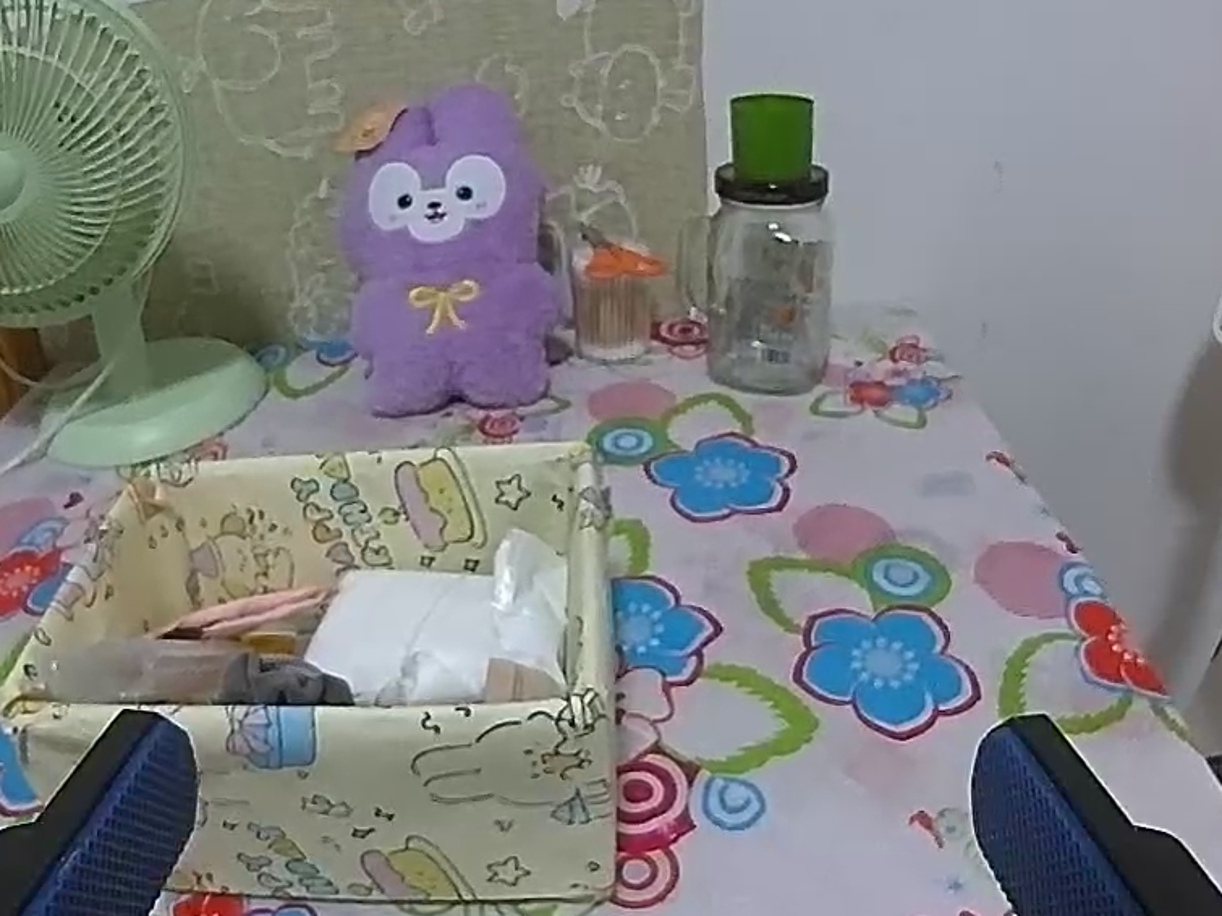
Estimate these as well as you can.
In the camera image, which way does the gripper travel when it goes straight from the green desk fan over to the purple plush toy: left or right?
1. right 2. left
1
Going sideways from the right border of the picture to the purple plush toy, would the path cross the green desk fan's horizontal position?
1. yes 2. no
2
